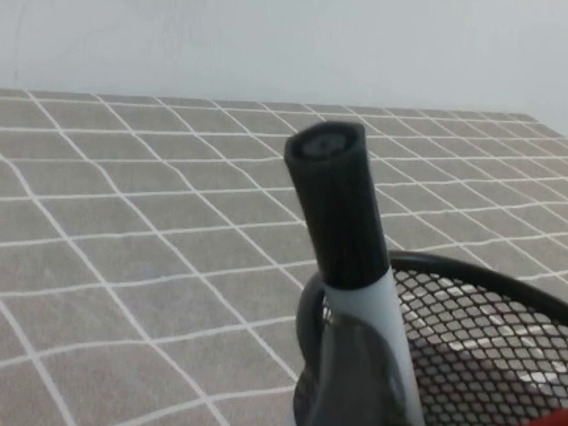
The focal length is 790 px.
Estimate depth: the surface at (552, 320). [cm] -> roughly 20.4 centimetres
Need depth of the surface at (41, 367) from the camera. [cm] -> roughly 27.0 centimetres
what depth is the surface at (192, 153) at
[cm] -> roughly 48.6 centimetres
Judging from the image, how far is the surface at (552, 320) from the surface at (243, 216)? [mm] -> roughly 240 millimetres
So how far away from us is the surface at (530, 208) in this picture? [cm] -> roughly 57.9 centimetres
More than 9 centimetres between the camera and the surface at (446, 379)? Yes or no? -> yes
